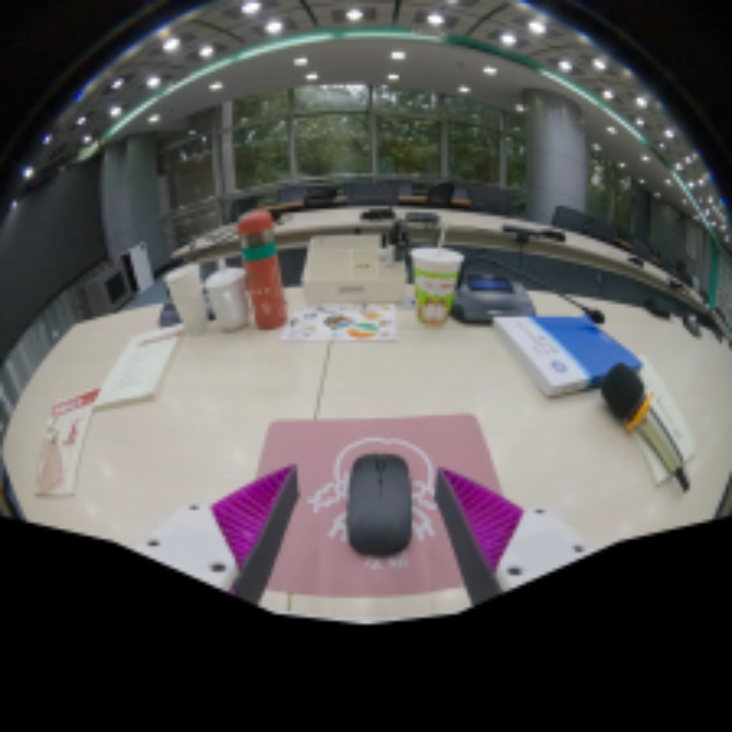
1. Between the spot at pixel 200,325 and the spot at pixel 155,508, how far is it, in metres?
0.41
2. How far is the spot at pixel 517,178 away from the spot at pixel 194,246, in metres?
5.71
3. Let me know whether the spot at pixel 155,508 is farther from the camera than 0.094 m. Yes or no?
yes
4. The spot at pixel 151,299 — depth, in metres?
2.93
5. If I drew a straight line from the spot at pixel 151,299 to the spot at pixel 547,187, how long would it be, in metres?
5.49
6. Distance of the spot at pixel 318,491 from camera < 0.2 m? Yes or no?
no
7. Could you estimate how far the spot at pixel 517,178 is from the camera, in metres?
4.14
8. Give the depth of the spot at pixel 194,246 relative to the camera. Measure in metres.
1.51
